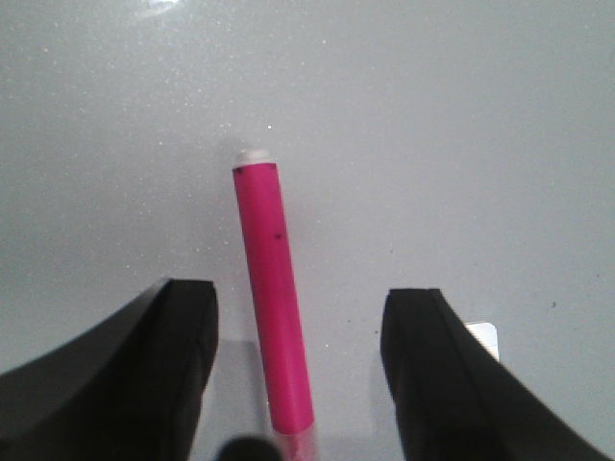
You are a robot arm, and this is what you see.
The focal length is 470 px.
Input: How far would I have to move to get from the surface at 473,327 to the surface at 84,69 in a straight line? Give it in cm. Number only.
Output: 17.3
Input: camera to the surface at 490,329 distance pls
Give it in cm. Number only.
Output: 18.4
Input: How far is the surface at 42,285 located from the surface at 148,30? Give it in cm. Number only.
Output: 9.8
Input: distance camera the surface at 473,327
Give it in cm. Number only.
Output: 18.4
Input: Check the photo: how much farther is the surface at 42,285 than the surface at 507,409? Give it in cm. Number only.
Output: 9.3
